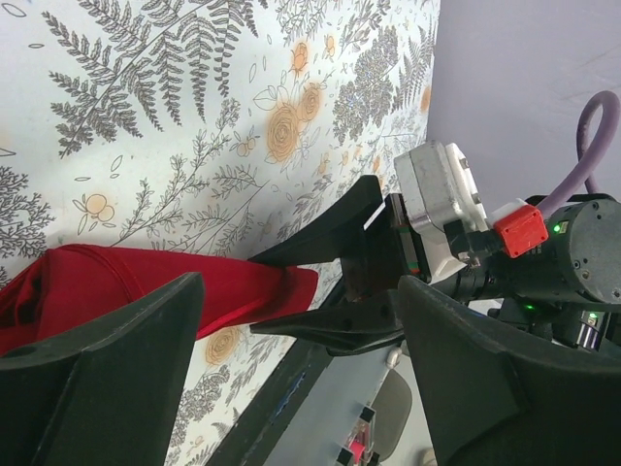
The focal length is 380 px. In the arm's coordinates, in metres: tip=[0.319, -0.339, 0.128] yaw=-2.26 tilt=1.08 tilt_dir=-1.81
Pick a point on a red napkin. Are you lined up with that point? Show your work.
Red napkin: pixel (79, 282)
Where the gripper would land if lowered straight down: (126, 221)
Error right in the picture: about -0.042 m
Error up in the picture: about -0.006 m
Picture right, in the arm's axes = (cos(yaw), sin(yaw)) = (cos(-2.26), sin(-2.26)) = (-0.636, -0.772)
Picture up, in the arm's axes = (-sin(yaw), cos(yaw)) = (0.772, -0.636)
Move = error right * picture right + error up * picture up = -0.042 * (-0.636, -0.772) + (-0.006) * (0.772, -0.636) = (0.022, 0.036) m
Target = tip + move = (0.319, -0.339) + (0.022, 0.036) = (0.341, -0.303) m
Length of the move = sqrt(0.022^2 + 0.036^2) = 0.042 m
Lined up (within 0.02 m)? 0.042 >= 0.02, so no
